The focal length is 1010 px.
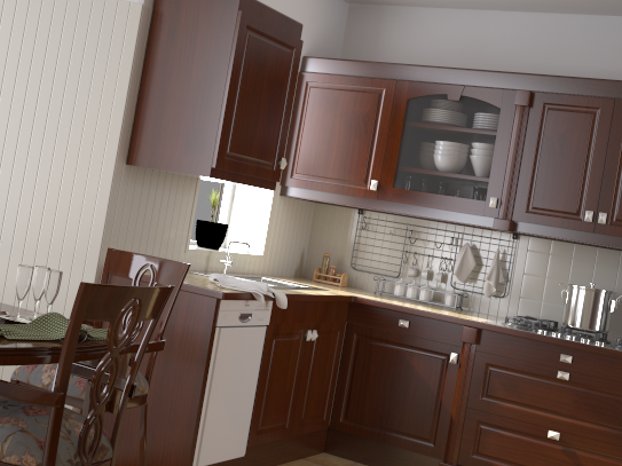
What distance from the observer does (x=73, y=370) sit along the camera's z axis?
104 inches

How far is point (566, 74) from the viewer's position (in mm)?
5312

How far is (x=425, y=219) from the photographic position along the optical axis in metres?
5.36

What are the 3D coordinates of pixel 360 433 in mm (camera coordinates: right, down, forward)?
(242, 991, 5087)

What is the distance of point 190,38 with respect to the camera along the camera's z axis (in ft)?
13.8

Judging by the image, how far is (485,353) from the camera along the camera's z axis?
4821 millimetres

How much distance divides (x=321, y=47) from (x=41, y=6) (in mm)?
1914

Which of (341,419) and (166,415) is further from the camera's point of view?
(341,419)

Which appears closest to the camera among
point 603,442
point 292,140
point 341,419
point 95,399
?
point 95,399

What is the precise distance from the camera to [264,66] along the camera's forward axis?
4.33 m

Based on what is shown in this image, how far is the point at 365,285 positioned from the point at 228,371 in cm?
172

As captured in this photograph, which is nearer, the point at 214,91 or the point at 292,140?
the point at 214,91

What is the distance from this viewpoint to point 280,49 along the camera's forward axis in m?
4.42

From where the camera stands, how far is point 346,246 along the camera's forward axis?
582cm

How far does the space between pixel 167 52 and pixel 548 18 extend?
2201 millimetres

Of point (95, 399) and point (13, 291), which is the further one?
point (13, 291)

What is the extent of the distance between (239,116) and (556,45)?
2009 mm

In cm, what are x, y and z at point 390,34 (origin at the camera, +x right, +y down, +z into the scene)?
(45, -114, 579)

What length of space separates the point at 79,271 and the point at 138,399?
116cm

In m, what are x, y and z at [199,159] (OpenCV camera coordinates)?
(-0.46, -0.30, 4.15)

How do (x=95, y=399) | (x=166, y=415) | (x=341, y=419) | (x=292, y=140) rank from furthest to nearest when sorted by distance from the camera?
1. (x=292, y=140)
2. (x=341, y=419)
3. (x=166, y=415)
4. (x=95, y=399)

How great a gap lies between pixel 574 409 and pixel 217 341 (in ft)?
5.50

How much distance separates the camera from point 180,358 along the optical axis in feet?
13.5
